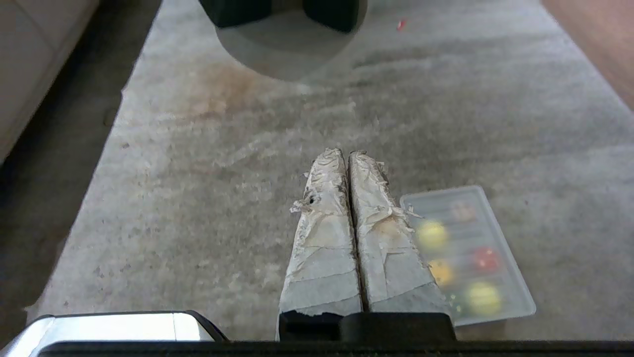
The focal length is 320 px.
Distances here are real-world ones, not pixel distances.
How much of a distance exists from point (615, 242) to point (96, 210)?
4.142 feet

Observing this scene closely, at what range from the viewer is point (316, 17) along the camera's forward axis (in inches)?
47.26

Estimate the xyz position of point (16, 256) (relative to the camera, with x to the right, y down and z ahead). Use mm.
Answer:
(-765, 190, 806)

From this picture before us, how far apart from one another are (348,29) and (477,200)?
784 millimetres

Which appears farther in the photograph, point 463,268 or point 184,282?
point 184,282

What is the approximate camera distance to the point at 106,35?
4.372 ft

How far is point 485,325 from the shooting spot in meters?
0.623

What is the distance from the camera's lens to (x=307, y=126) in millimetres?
942

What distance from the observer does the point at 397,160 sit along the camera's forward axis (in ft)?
2.781

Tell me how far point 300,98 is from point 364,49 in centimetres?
31.1

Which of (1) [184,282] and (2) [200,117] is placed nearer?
(1) [184,282]

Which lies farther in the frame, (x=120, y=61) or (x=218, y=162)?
(x=120, y=61)

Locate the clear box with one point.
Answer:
(468, 253)

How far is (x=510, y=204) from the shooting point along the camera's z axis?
29.57 inches

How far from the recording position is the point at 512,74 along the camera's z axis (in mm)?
980

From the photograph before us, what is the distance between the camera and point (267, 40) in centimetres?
119.7

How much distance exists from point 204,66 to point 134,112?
0.959ft

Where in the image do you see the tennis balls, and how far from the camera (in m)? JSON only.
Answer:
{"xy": [432, 234], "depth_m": 0.671}

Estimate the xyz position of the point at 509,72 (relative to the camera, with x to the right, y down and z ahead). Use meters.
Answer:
(0.597, -0.338, 0.986)
